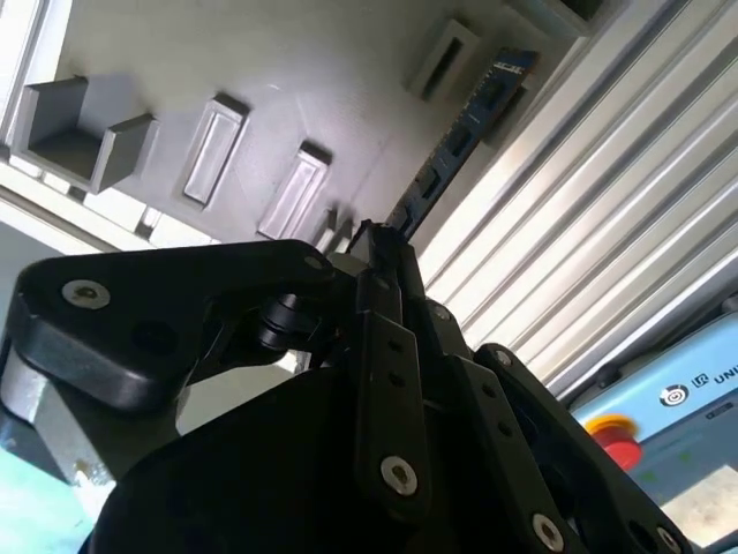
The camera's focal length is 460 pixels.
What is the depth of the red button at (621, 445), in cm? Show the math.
Real size ≈ 2.6 cm
Endpoints: (606, 428), (636, 461)
Size in the image = sqrt((636 - 606)^2 + (461 - 428)^2) = 45 px
Depth = focal length * real size / size in the image = 460 * 2.6 / 45 = 26.6 cm
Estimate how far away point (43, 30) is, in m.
0.216
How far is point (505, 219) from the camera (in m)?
0.264
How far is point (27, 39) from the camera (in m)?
0.218
